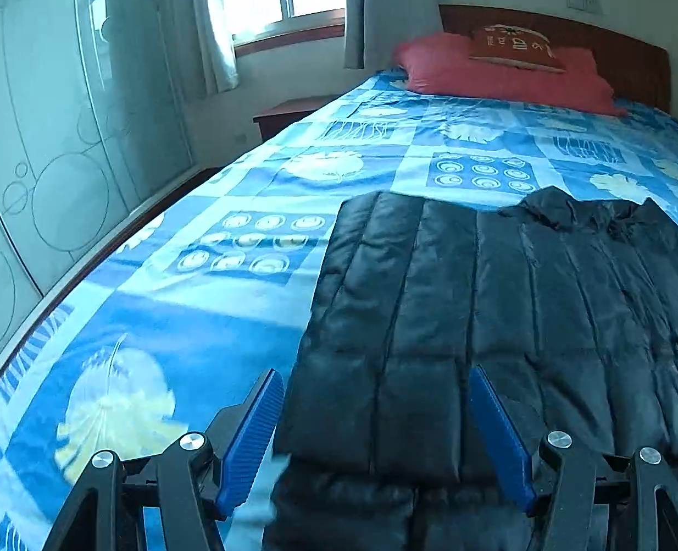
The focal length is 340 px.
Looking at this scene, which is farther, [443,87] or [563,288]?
[443,87]

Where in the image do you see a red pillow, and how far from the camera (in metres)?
(505, 71), 0.893 metres

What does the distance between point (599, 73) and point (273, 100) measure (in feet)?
5.472

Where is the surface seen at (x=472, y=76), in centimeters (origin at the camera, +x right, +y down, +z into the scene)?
(43.0, -68.4, 93.1)

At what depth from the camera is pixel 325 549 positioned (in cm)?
10.8

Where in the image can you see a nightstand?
(290, 111)

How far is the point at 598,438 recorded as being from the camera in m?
0.109

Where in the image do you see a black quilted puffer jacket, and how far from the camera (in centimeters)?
(510, 315), 17.0 centimeters

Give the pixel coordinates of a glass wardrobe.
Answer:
[26, 150]

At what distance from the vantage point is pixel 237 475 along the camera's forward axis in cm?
7.0

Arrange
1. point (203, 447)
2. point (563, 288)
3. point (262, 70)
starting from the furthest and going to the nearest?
point (262, 70), point (563, 288), point (203, 447)

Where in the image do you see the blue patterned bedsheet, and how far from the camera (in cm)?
[163,304], 28.9 cm

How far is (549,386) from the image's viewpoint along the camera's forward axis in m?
0.134

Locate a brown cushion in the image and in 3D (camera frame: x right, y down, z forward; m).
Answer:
[518, 49], at (0.606, -0.817, 0.865)

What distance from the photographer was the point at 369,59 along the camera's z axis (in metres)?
1.305

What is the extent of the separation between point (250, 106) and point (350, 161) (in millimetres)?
1562

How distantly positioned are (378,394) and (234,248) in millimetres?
252

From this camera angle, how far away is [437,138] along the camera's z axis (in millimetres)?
583

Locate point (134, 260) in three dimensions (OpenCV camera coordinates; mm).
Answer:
(-259, -21, 368)

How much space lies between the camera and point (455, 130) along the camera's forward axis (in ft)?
2.004

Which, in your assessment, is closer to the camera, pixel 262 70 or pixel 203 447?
pixel 203 447

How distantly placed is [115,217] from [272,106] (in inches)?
42.84

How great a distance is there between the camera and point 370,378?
0.512 ft
